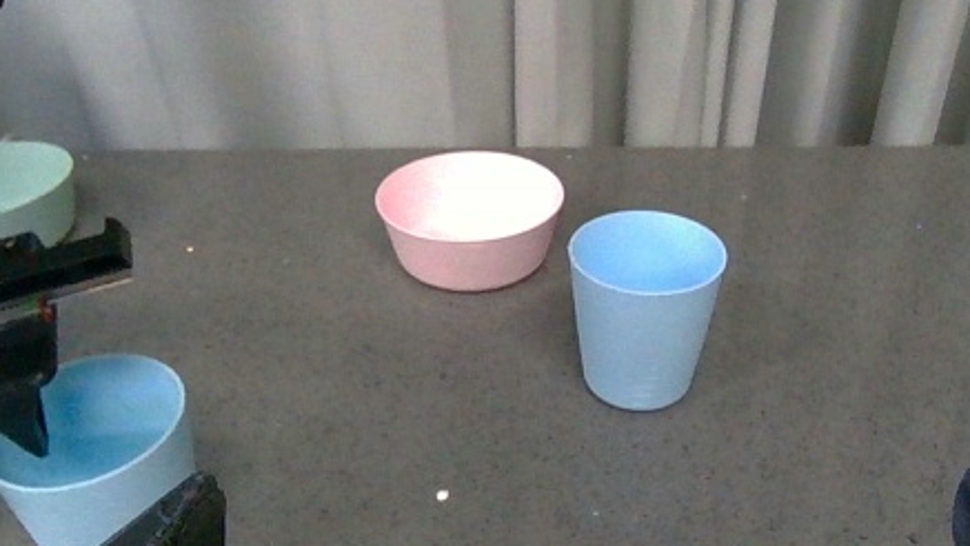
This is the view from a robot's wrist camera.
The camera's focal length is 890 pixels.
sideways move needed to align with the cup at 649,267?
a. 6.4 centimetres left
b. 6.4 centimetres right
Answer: b. 6.4 centimetres right
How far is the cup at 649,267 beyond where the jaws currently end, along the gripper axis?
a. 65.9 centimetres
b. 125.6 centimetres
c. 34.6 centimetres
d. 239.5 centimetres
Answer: c. 34.6 centimetres
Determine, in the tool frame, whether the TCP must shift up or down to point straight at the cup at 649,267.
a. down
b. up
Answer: a. down
